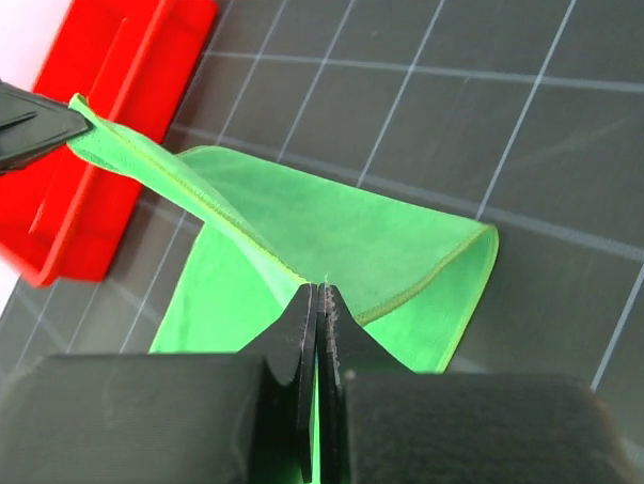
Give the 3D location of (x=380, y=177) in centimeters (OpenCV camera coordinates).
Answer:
(5.0, -5.5, 35.7)

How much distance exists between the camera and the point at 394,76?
1.241 ft

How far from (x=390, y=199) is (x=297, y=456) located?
29.3 centimetres

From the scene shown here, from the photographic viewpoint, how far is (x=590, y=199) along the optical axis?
0.876ft

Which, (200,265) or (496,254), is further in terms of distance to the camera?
(200,265)

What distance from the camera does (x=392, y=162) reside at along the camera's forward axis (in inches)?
13.96

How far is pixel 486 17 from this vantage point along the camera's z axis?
0.345 metres

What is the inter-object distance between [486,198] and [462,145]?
4.9 centimetres

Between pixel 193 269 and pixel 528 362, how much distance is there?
328 mm

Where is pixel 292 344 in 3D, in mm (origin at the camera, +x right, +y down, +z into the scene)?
(-6, 22, 91)

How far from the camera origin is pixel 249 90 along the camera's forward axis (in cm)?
48.5

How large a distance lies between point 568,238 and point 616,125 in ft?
0.267

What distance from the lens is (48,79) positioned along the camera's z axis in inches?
25.80

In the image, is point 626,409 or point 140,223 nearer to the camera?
point 626,409

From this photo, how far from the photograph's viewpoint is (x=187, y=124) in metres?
0.532

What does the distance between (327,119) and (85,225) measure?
1.030ft

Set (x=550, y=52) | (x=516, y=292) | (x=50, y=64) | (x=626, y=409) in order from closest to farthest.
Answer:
(x=626, y=409) → (x=516, y=292) → (x=550, y=52) → (x=50, y=64)

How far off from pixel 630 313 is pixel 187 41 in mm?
550

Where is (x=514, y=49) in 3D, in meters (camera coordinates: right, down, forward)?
(0.150, -0.150, 0.323)

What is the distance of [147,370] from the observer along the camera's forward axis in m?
0.034

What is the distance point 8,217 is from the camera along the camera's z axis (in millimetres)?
655

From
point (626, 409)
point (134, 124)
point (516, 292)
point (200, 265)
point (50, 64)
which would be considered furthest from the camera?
point (50, 64)

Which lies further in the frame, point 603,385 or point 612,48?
point 612,48
